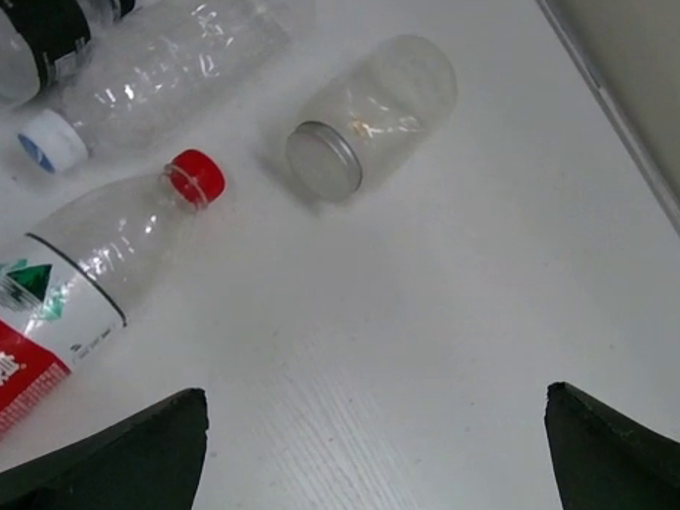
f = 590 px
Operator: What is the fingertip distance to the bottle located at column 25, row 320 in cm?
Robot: 20.0 centimeters.
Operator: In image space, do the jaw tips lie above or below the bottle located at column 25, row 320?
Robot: Below.
